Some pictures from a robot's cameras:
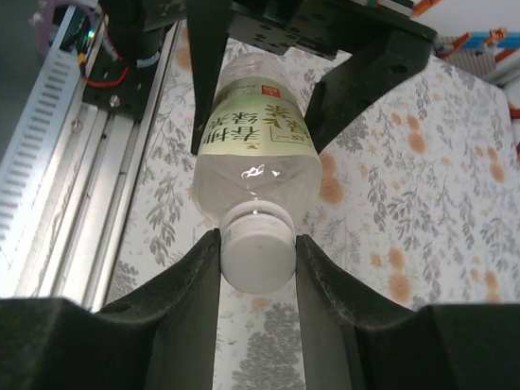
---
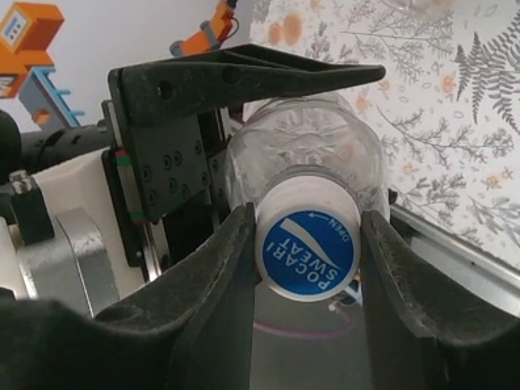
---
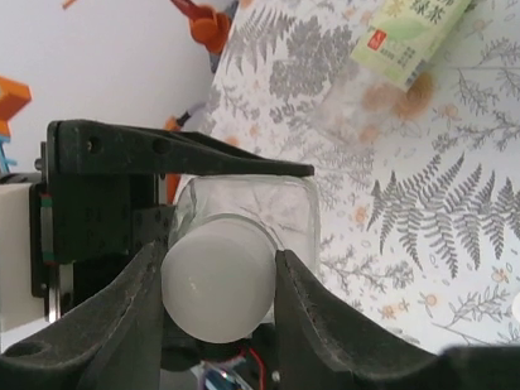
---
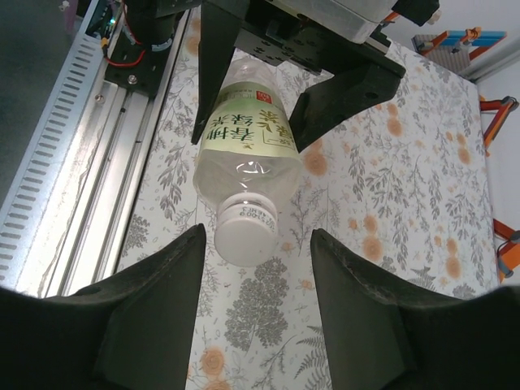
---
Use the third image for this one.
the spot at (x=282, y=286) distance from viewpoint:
0.12 m
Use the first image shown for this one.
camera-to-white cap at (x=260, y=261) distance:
0.14 m
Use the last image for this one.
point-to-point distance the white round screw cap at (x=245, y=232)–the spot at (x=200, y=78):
0.11 m
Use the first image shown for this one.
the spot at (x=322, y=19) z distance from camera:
0.17 m
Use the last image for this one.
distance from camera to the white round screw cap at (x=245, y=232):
0.15 m
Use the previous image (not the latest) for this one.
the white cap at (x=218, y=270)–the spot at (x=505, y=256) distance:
0.30 m
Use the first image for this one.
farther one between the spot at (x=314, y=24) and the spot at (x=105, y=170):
the spot at (x=105, y=170)
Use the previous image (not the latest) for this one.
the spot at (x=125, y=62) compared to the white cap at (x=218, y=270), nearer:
the white cap at (x=218, y=270)
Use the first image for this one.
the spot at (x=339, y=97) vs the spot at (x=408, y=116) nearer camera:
the spot at (x=339, y=97)
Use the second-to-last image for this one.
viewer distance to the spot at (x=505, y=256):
0.38 m
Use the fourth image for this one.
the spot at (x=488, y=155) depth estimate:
0.77 m
